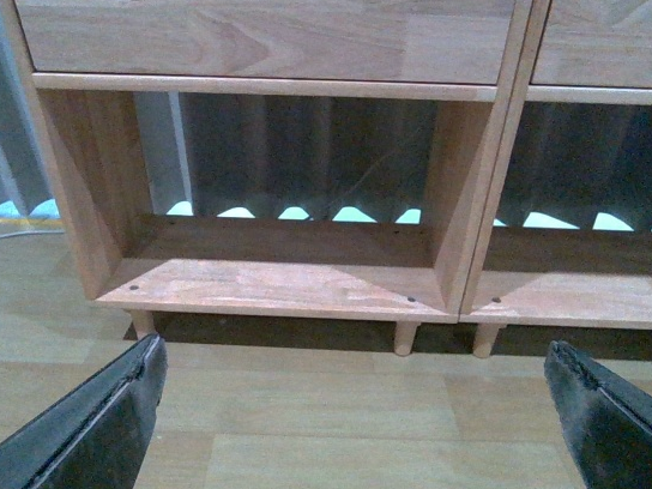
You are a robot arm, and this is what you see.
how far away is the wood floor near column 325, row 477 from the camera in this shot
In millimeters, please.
Roughly 634 millimeters.
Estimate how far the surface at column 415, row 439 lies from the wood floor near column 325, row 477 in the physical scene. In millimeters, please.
Roughly 146 millimeters.
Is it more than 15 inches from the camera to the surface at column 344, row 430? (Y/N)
Y.
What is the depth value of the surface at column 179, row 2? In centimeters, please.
Roughly 51.0 centimeters.
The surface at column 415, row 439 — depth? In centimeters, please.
Roughly 69.2 centimeters.
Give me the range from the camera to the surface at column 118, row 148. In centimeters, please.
Roughly 80.2 centimeters.
